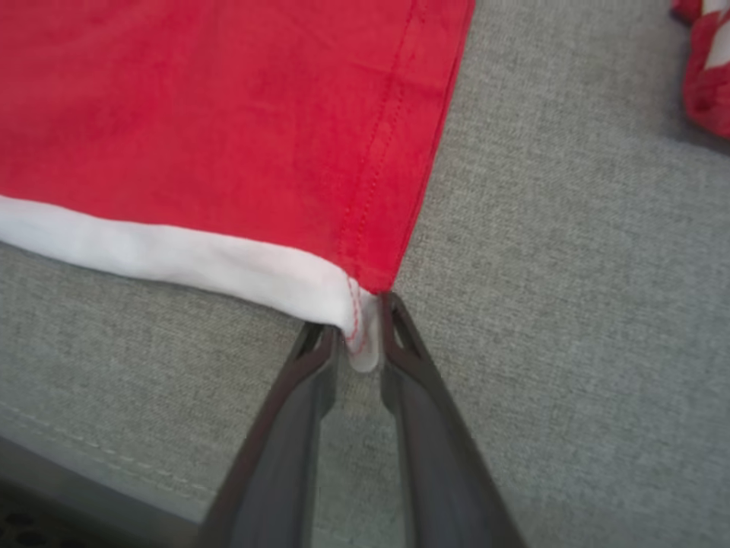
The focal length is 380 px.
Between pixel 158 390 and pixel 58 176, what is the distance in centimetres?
7.3

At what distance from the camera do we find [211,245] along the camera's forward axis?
0.346ft

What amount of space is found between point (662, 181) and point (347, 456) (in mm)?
121

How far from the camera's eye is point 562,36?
0.399 ft

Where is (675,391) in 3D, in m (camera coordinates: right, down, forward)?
(0.085, 0.032, 0.104)

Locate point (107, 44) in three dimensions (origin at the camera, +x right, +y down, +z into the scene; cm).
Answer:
(-8.3, -7.4, 11.3)

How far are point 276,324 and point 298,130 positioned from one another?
5.8 cm

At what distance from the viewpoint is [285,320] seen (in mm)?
107

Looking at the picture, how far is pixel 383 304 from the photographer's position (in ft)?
0.314

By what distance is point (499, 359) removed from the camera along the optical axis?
0.342ft

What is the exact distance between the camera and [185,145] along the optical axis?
0.361 feet

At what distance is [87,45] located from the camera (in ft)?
0.370

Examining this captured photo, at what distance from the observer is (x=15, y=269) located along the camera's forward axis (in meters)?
0.106

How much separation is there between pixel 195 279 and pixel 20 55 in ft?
0.324

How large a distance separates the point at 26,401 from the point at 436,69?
159mm

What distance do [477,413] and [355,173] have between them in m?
0.075

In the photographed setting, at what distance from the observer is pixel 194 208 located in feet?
0.352

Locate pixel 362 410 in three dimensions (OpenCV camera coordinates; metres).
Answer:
(-0.001, 0.038, 0.104)
